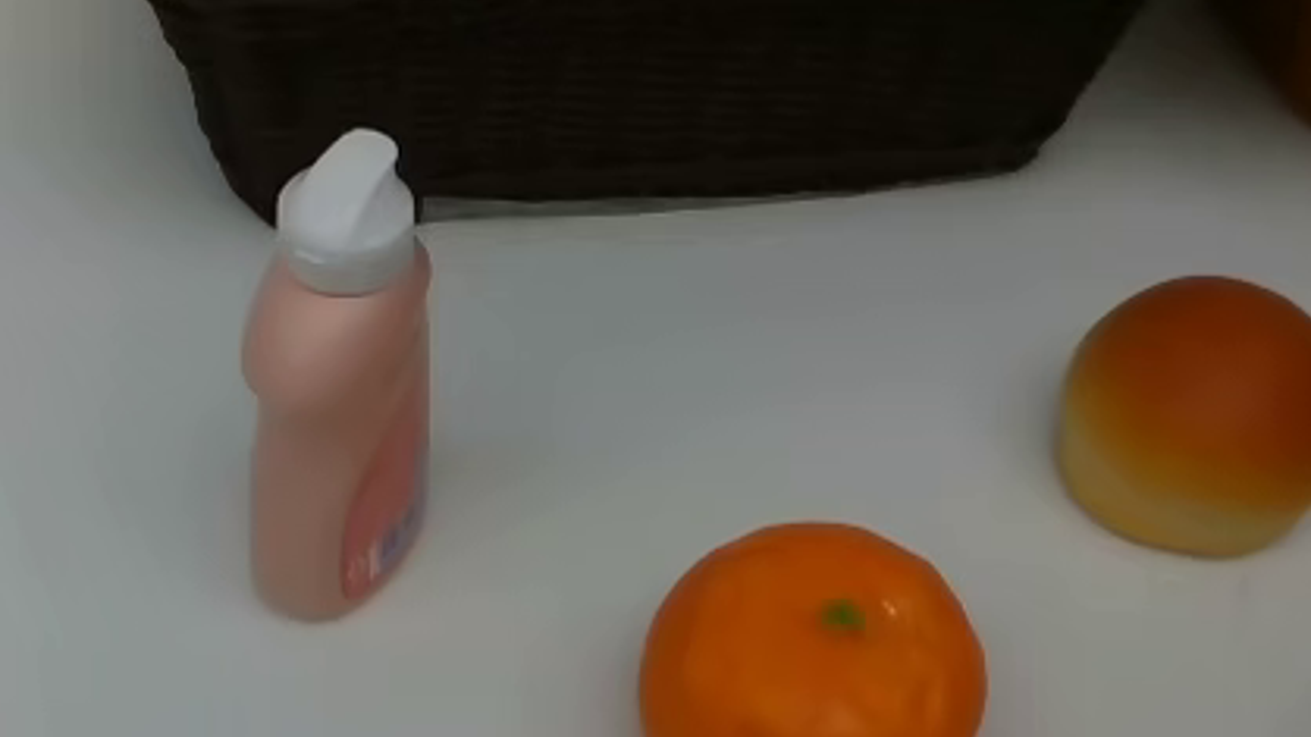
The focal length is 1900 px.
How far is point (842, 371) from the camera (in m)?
0.504
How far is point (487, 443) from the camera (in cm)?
48.7
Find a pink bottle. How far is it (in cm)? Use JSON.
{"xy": [337, 346], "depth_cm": 38.9}
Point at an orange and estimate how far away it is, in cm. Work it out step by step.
Pixel: (810, 669)
Edges: (641, 696), (983, 696)
Size in pixels = 983 - 641 = 342 px
Physical size ≈ 6.9 cm
Depth = focal length × physical size / size in pixels = 1900 × 6.9 / 342 = 38.3 cm
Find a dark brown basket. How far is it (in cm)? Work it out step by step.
Pixel: (566, 20)
Edges: (164, 31), (1121, 31)
Size in pixels = 1121 - 164 = 957 px
Physical size ≈ 24.8 cm
Depth = focal length × physical size / size in pixels = 1900 × 24.8 / 957 = 49.2 cm
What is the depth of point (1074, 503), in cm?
47.9
